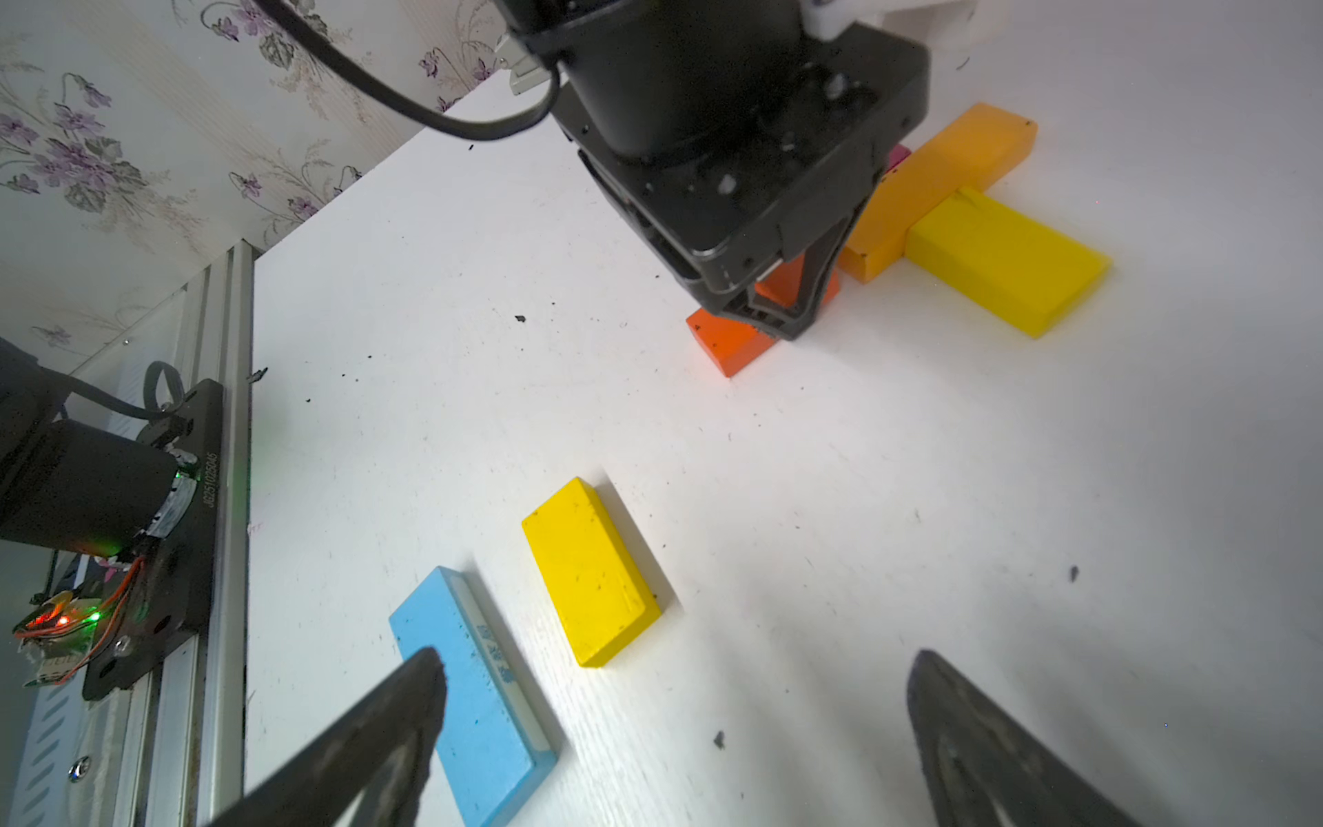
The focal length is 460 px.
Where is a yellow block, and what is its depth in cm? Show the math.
Location: (603, 598)
Opposite edges: (545, 503), (625, 646)
Span in the image = sqrt((625 - 545)**2 + (646 - 503)**2) = 164 px
Physical span ~ 6.0 cm
Distance = focal length * physical span / span in the image = 460 * 6.0 / 164 = 16.8 cm
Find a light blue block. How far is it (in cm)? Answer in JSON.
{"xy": [498, 759], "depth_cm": 15.2}
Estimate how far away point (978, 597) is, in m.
0.139
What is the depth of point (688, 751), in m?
0.147
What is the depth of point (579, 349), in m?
0.243
